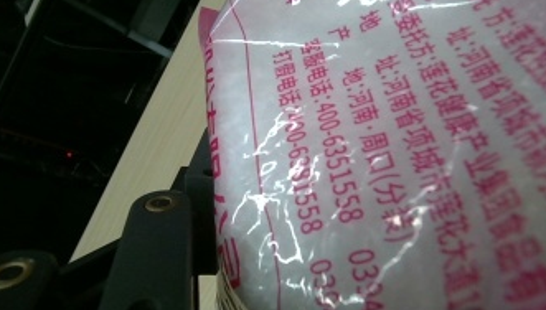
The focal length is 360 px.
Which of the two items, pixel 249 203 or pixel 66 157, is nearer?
pixel 249 203

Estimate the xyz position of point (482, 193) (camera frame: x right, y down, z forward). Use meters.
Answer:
(0.034, 0.006, 0.058)

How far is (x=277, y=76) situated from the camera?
0.09 meters

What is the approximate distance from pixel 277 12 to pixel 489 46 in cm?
5.2

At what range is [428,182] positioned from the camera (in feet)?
0.21

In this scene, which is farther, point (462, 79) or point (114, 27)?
point (114, 27)

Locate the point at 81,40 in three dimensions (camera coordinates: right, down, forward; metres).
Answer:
(-0.842, -0.504, 1.558)

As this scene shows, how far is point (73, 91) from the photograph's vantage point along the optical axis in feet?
4.81

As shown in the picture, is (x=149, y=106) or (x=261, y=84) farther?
(x=149, y=106)

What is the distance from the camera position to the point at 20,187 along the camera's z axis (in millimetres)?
1369

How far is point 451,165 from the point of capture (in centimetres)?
6.2

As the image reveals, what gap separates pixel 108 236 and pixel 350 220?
1.521 ft

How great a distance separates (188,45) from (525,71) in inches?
17.67

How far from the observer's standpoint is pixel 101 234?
0.47 m

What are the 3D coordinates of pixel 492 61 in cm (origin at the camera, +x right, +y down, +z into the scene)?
(4.2, -1.8, 6.8)

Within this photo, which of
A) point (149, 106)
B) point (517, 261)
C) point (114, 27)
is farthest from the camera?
point (114, 27)

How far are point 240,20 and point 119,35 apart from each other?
5.401 ft

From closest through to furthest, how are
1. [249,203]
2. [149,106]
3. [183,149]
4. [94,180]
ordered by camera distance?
[249,203]
[183,149]
[149,106]
[94,180]

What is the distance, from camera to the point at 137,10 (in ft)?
4.96

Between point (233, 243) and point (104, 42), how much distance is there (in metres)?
1.77

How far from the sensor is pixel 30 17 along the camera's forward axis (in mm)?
1040

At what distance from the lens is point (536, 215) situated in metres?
0.05

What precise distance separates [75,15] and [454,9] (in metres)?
1.66
